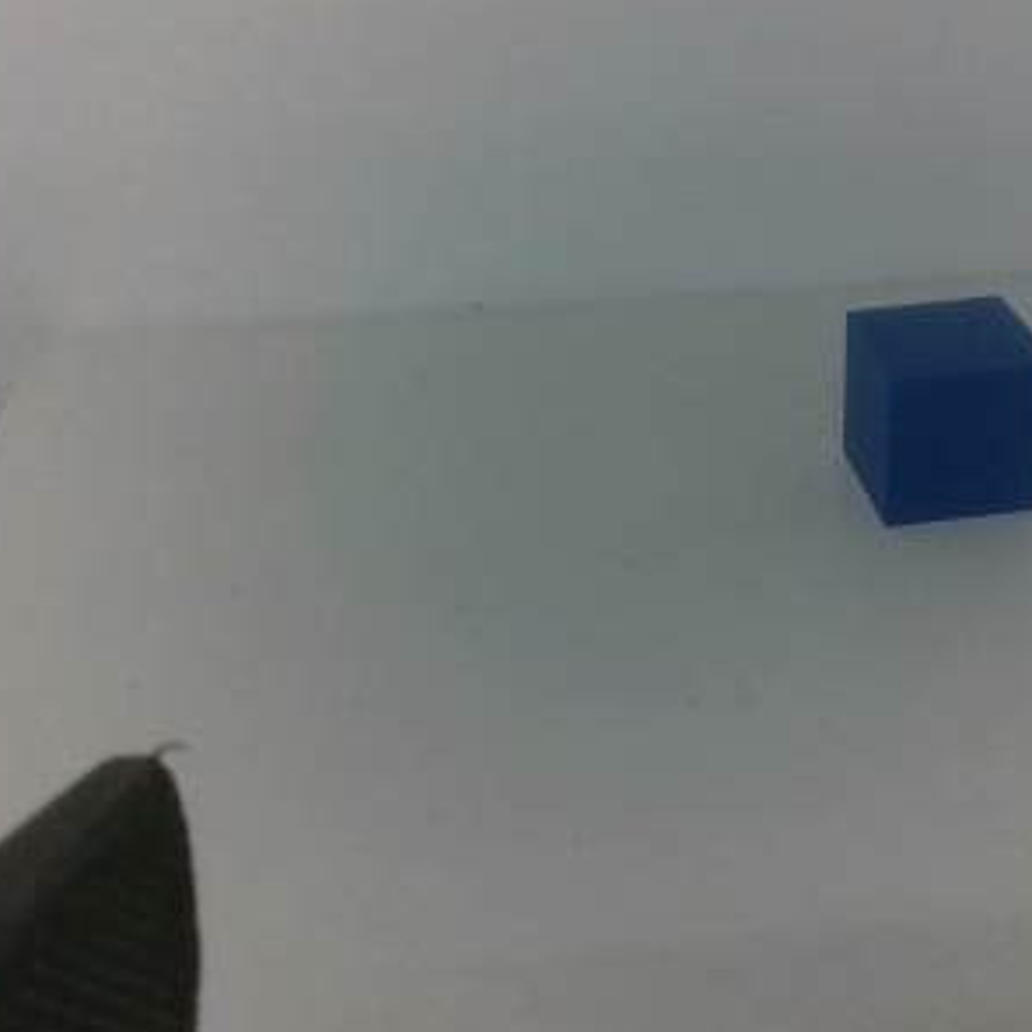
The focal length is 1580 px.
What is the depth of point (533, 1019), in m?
0.321
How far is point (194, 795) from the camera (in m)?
0.383
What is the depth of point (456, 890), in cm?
35.2
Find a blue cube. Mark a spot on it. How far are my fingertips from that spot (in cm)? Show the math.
Where the fingertips would meet: pixel (674, 865), depth ≈ 11.9 cm
Blue cube: pixel (953, 369), depth ≈ 45.4 cm
Ahead = object depth - fingertip depth = 45.4 - 11.9 = 33.5 cm
Right of the fingertips ≈ 9.1 cm
Down from the fingertips ≈ -5.5 cm
Straight-line distance = sqrt(ahead^2 + right^2 + down^2) = sqrt(33.5^2 + 9.1^2 + (-5.5)^2) = 35.1 cm
